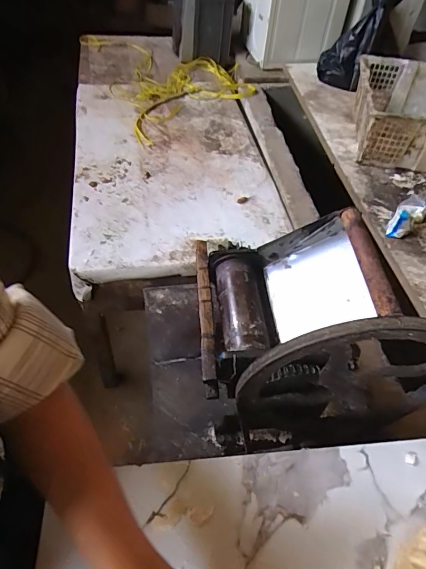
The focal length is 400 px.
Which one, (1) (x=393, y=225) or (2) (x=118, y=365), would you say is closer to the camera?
(1) (x=393, y=225)

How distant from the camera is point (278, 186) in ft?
3.641

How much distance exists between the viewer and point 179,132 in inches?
49.68

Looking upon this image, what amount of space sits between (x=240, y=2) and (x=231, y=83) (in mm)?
587

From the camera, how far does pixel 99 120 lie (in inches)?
49.71

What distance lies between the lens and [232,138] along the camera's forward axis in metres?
1.259

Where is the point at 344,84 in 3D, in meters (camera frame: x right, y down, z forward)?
(0.446, -0.681, 1.344)

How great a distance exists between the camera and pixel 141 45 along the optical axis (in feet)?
5.375

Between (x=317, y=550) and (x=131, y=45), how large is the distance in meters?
1.782

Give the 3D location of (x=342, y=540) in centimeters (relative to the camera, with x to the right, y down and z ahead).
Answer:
(11.7, 23.1, 35.8)

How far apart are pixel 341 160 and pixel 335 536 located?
1.016m

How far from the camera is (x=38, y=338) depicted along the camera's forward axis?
1.013ft

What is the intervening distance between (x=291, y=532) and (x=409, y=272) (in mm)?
681

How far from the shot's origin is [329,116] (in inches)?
51.14

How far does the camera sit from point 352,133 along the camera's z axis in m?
1.218

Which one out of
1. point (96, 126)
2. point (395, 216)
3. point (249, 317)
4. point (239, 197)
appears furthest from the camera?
point (96, 126)

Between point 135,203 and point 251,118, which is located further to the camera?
point 251,118

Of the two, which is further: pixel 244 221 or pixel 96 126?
pixel 96 126

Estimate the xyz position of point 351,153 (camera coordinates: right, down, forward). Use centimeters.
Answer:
(40.7, -38.4, 115.7)

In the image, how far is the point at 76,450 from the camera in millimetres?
314

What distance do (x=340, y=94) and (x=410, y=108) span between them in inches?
9.14

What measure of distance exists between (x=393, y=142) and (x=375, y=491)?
3.118ft

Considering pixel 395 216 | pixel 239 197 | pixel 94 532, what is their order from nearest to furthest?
pixel 94 532 < pixel 395 216 < pixel 239 197
